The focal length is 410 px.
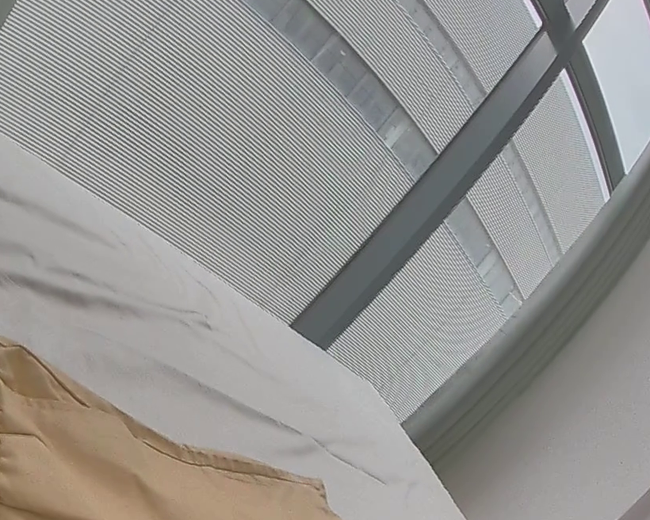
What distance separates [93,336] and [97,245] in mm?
295

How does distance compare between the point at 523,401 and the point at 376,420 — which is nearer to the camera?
the point at 376,420

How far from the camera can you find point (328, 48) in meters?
1.266

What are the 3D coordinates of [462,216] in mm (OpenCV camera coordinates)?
(510, -166, 1599)

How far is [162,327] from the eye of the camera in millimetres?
535

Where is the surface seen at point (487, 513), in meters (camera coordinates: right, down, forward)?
(0.832, 1.097, 1.727)

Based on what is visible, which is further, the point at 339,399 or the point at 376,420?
the point at 376,420

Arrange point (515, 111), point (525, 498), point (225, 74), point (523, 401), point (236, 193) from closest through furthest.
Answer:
point (225, 74), point (236, 193), point (515, 111), point (525, 498), point (523, 401)

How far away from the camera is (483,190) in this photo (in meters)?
1.608

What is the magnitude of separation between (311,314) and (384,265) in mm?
313

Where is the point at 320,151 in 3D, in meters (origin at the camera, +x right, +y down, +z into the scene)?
(-0.005, -0.348, 1.366)

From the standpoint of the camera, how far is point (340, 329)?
1.490m

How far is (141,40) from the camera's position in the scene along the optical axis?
3.258 feet

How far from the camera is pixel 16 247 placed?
39.2 cm

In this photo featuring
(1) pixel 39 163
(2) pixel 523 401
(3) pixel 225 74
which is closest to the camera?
(1) pixel 39 163

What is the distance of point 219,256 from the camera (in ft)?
4.296

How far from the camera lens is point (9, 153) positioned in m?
0.681

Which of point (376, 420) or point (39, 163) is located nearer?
point (39, 163)

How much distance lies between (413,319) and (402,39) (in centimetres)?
98.7

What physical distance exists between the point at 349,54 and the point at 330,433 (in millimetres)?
1115

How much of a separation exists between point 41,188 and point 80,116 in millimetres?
434

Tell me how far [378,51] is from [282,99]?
37.1 centimetres

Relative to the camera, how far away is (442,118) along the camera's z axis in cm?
155.9
